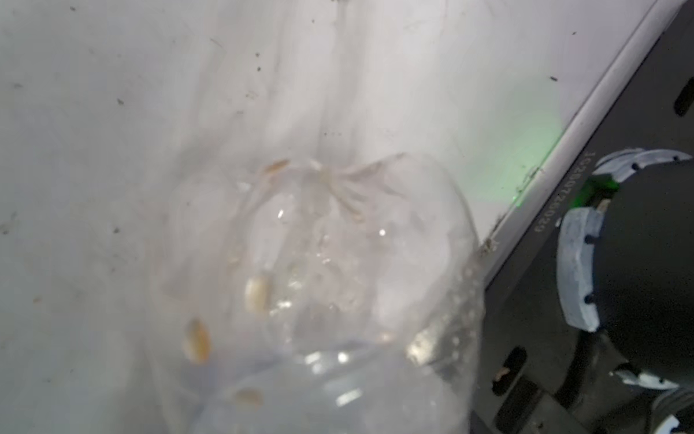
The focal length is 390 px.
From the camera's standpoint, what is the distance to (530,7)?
0.132 meters

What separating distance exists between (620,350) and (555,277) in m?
0.025

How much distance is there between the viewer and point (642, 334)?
0.106 metres

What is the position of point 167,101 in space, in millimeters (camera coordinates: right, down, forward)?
(-48, -29, 102)

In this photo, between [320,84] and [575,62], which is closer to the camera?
[320,84]

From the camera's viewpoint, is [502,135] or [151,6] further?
[502,135]

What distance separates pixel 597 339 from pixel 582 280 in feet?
0.063

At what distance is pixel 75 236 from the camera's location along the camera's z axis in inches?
3.80

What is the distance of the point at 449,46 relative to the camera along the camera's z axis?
0.124 meters

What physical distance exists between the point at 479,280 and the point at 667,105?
0.089 m

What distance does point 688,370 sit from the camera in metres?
0.099

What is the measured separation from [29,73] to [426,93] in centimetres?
10.7

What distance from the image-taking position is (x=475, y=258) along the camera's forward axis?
0.412ft

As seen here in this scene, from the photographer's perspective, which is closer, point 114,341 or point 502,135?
point 114,341

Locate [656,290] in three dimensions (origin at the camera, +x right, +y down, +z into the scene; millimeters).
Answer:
(78, 17, 101)

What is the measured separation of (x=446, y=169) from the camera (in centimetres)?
12.4

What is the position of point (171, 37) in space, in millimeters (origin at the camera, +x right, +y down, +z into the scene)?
(-47, -45, 103)

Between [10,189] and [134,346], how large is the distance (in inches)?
1.84

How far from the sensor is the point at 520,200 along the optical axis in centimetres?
13.1

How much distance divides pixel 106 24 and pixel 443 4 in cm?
9.8

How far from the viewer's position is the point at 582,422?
0.122m
